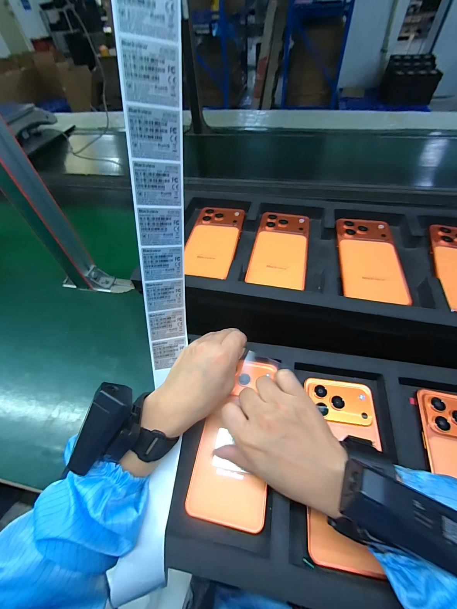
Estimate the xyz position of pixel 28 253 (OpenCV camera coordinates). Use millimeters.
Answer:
(-512, -130, 652)

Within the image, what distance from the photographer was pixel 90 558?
207 mm

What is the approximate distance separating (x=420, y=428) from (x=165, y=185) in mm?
362

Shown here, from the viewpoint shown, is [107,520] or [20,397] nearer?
[107,520]

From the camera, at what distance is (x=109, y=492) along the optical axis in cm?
21.6

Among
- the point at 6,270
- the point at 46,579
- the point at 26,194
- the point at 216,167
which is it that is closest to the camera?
the point at 46,579

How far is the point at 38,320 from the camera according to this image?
0.537 m

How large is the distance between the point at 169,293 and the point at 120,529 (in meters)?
0.208

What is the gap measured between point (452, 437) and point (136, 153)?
1.342 ft

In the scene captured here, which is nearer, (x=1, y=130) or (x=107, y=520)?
(x=107, y=520)

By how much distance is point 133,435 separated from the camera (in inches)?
8.56

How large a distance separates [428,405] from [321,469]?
168 millimetres

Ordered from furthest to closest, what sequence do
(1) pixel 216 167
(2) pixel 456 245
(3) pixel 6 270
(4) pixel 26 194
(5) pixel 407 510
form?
(1) pixel 216 167 → (3) pixel 6 270 → (4) pixel 26 194 → (2) pixel 456 245 → (5) pixel 407 510

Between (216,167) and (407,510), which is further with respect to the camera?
(216,167)

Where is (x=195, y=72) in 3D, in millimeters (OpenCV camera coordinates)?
(-125, -886, 971)

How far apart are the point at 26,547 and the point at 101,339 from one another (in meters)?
0.325

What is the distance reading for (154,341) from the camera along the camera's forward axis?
0.297 metres

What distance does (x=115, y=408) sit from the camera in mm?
210

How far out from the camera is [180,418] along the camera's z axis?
9.43 inches

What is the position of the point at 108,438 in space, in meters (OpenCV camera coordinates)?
(-0.099, 0.110, 0.209)

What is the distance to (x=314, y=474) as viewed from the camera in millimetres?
205

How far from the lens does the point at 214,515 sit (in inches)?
9.40

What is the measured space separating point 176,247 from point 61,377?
360mm
